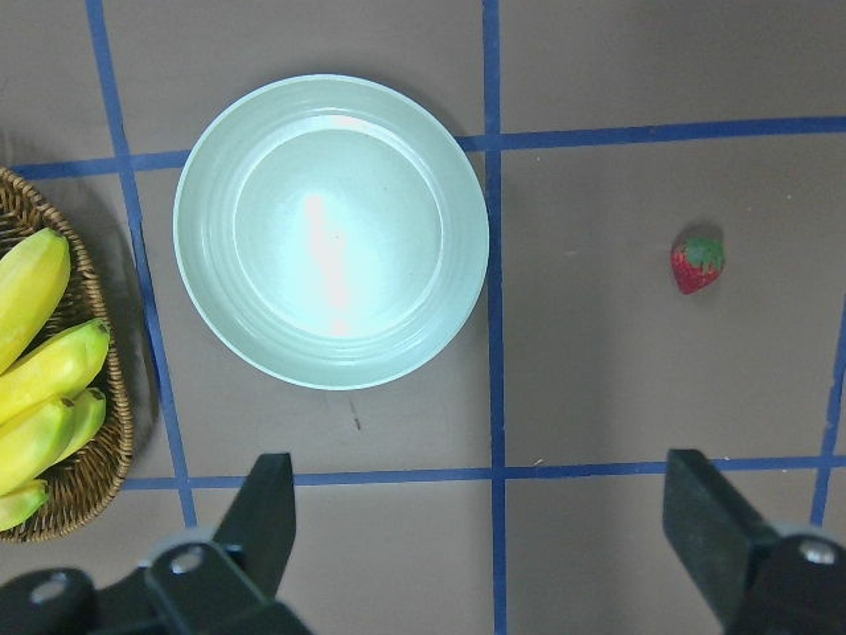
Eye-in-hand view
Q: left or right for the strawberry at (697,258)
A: right
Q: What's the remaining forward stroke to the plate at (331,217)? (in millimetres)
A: 250 millimetres
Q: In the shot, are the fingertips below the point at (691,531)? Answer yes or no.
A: no
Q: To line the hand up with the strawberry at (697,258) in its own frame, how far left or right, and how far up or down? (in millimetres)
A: 145 millimetres to the right / 27 millimetres up
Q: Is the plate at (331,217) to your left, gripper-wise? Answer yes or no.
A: yes
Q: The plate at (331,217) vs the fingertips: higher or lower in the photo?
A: higher
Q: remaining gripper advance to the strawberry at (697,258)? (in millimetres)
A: 235 millimetres
